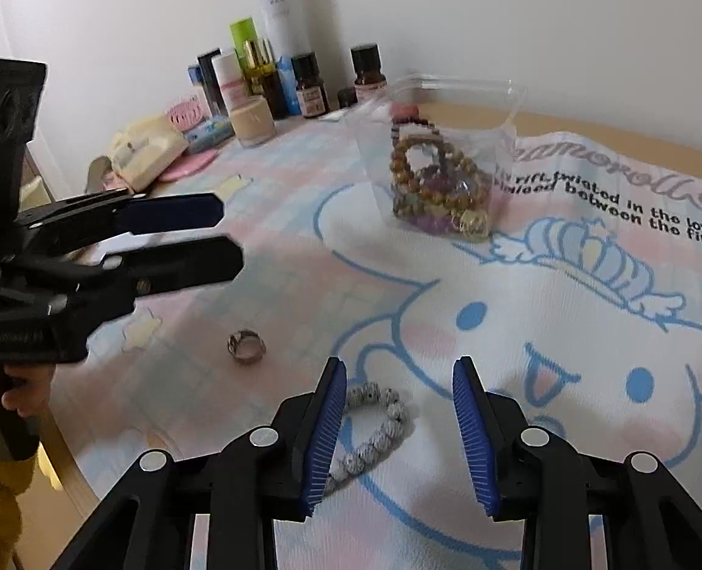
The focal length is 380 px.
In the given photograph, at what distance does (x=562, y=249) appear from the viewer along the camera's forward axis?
181 millimetres

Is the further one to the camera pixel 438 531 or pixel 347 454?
pixel 347 454

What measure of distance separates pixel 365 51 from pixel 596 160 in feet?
0.863

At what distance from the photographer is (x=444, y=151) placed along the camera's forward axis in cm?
18.0

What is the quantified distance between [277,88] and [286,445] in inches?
18.46

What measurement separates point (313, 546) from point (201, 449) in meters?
0.072

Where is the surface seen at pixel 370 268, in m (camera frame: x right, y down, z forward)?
(0.011, -0.010, 0.217)

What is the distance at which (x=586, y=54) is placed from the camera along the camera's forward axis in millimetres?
268

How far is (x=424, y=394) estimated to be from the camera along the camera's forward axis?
6.01 inches

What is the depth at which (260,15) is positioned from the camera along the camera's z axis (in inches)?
15.50

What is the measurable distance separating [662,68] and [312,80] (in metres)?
0.397

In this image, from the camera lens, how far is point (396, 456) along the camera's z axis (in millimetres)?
135

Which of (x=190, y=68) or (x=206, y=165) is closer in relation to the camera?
(x=206, y=165)

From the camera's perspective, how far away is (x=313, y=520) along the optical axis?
124mm

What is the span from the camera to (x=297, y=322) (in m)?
0.200

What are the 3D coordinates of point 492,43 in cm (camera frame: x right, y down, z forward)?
(14.3, -26.0, 32.0)

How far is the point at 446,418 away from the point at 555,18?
14.85 inches

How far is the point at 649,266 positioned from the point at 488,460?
0.177m

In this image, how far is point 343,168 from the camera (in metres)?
0.308

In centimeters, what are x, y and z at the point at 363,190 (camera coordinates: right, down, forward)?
(0.9, -7.1, 27.6)

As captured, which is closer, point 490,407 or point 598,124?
point 490,407

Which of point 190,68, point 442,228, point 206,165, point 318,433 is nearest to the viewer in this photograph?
point 318,433

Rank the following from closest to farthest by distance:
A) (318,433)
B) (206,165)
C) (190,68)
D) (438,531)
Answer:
(318,433) → (438,531) → (206,165) → (190,68)
